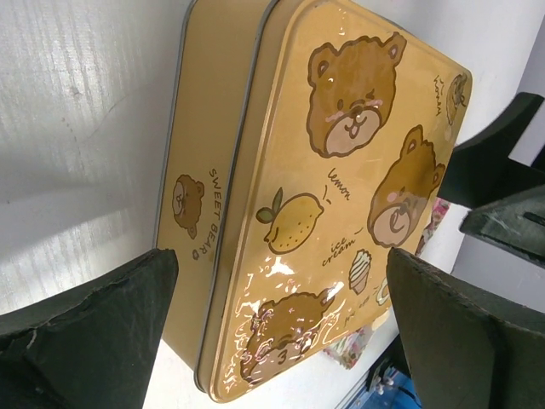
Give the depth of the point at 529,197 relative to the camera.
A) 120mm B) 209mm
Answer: B)
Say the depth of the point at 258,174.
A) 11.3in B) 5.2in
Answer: B)
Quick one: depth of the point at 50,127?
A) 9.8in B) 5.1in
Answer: B)
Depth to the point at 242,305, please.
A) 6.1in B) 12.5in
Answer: A)
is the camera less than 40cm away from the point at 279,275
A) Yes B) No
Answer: A)
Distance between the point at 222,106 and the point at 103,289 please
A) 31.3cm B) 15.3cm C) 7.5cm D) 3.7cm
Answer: C)
